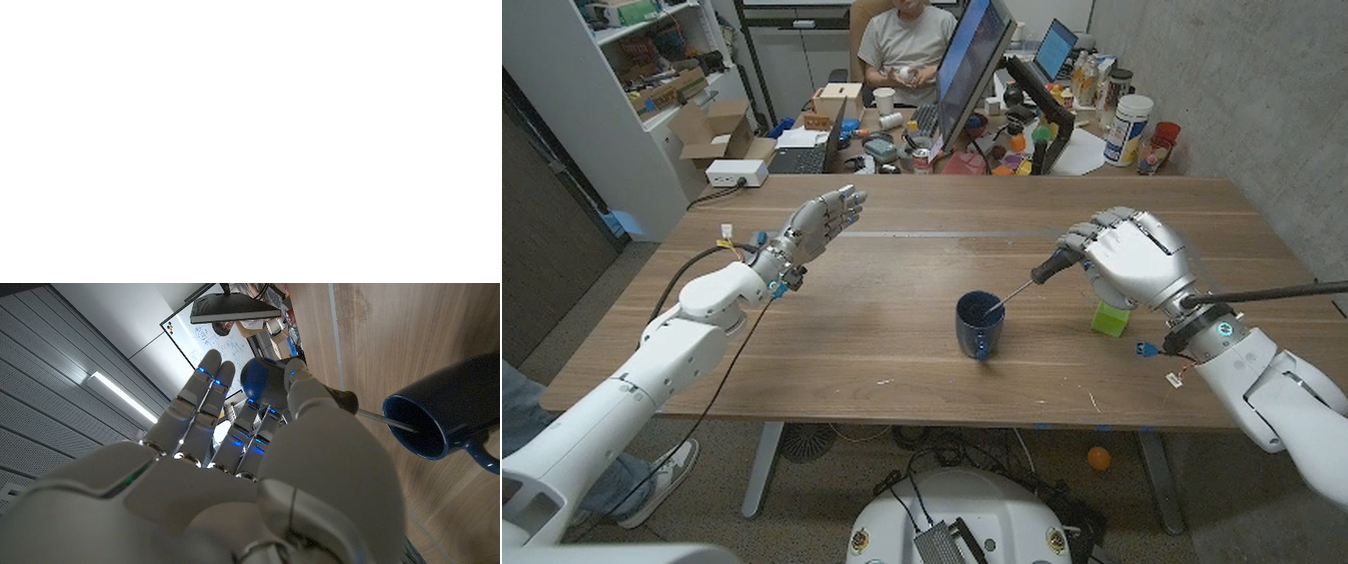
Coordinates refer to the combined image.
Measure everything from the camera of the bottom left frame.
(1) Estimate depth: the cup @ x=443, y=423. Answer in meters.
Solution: ~0.168 m
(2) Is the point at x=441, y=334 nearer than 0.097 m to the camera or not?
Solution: No
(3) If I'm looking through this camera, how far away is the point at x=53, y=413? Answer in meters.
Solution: ~1.201 m
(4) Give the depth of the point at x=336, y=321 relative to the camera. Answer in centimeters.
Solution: ~42.8 cm
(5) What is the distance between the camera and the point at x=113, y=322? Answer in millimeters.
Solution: ~1948 mm
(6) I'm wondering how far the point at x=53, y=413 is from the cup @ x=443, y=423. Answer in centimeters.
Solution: ~184.8 cm
